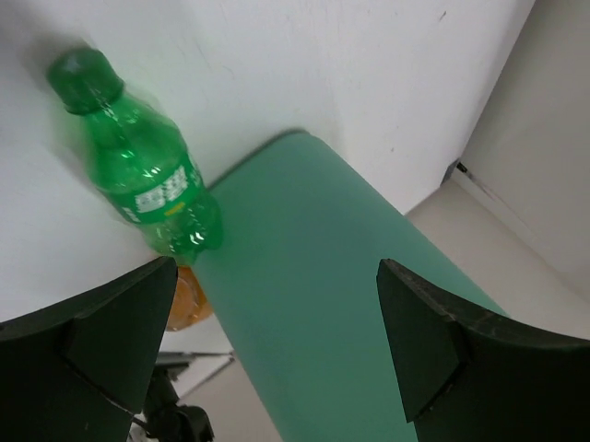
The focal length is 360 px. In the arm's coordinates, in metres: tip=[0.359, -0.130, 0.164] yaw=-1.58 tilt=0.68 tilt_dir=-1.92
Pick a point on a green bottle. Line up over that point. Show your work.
Green bottle: at (140, 166)
Spot straight below the gripper: (120, 69)
Error right in the image ≈ -0.021 m (measured parallel to the ground, though from here the point appears right of the landing spot)
Error up in the image ≈ -0.025 m
Image right, in the arm's axes = (cos(yaw), sin(yaw)) = (cos(-1.58), sin(-1.58)) = (-0.009, -1.000)
Image up, in the arm's axes = (-sin(yaw), cos(yaw)) = (1.000, -0.009)
Move = error right * image right + error up * image up = -0.021 * (-0.009, -1.000) + (-0.025) * (1.000, -0.009) = (-0.025, 0.021) m
Goal = tip + move = (0.359, -0.130) + (-0.025, 0.021) = (0.334, -0.109) m
Distance to move = sqrt((-0.025)^2 + 0.021^2) = 0.033 m
Lined up already (within 0.02 m)? 0.033 >= 0.02, so no
